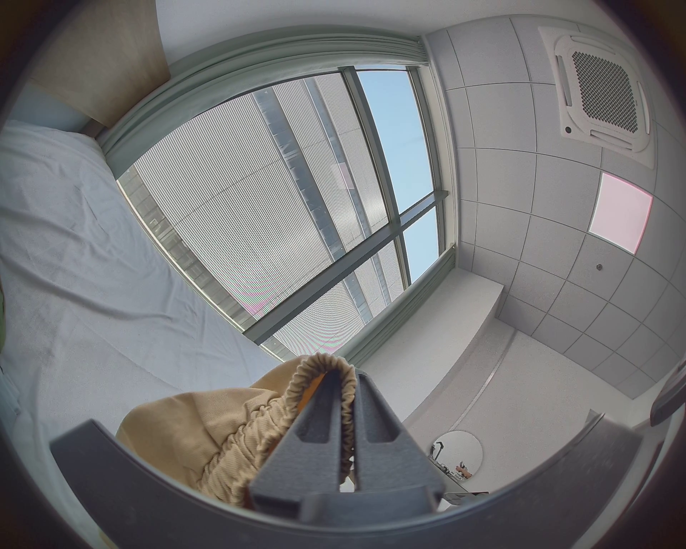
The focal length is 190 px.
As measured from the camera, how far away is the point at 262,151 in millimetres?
948

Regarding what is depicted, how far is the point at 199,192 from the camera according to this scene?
828 millimetres

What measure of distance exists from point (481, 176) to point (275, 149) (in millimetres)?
1975

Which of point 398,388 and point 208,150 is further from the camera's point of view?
point 398,388

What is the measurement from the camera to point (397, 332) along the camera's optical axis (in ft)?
7.17

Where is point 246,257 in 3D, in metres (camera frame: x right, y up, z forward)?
(-0.637, 0.116, 1.146)

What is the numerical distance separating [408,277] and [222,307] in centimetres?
196.8

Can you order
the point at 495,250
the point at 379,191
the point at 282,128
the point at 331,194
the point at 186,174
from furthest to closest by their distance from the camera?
the point at 495,250
the point at 379,191
the point at 331,194
the point at 282,128
the point at 186,174

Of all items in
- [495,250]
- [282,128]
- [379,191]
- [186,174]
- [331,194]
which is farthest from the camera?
[495,250]

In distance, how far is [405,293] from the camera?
208.2 cm

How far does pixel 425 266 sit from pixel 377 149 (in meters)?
1.70

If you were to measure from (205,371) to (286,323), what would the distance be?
834 millimetres

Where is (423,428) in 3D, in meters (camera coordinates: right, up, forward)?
(1.029, -1.937, 1.808)

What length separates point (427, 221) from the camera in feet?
7.01

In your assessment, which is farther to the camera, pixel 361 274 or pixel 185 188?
pixel 361 274

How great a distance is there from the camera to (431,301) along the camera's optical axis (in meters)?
2.35

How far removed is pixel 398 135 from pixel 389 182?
52.4 centimetres

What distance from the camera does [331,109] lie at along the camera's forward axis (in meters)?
1.07

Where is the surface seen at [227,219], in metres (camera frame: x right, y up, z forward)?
(-0.697, 0.332, 0.984)

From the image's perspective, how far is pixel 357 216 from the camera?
61.51 inches

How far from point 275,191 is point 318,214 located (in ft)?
1.19

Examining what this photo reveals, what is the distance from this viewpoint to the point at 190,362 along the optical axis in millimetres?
492

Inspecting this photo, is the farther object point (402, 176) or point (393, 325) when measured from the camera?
point (393, 325)
